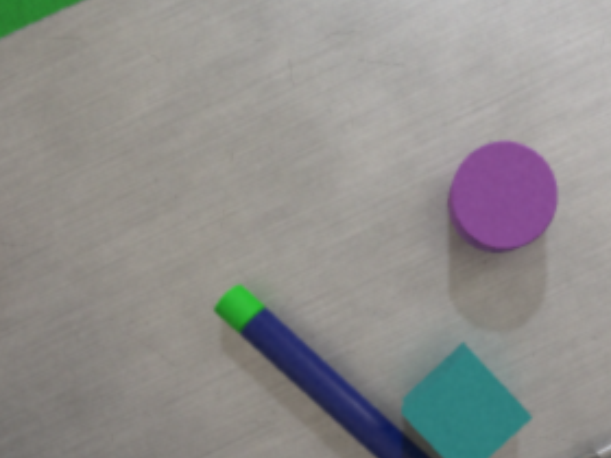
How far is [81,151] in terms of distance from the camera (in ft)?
0.947

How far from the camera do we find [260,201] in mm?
276

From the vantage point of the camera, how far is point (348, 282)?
0.267m

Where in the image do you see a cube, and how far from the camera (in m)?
(463, 411), 0.223 m

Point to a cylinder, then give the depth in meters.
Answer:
(502,197), 0.237 meters

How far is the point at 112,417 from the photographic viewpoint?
27.8 cm

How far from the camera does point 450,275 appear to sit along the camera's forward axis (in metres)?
0.261

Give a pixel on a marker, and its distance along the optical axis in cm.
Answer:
(343, 404), 24.9 cm
